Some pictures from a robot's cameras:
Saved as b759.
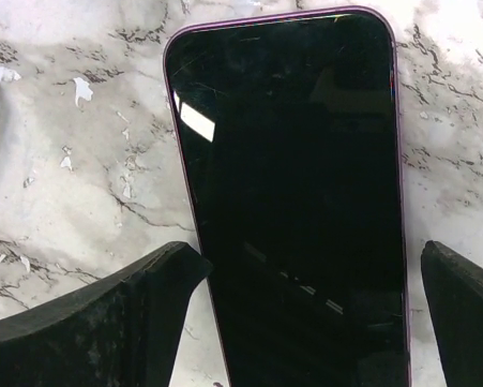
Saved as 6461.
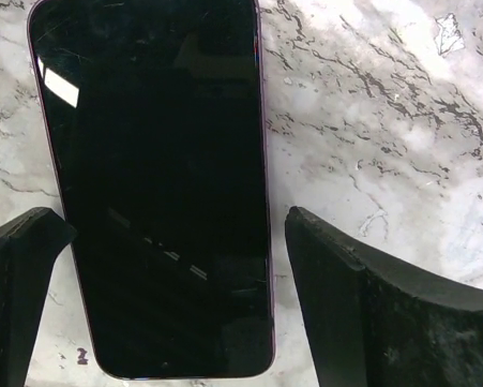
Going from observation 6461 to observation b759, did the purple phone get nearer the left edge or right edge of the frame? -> right edge
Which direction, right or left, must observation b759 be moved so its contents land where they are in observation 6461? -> left
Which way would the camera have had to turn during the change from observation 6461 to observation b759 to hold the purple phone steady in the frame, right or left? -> right
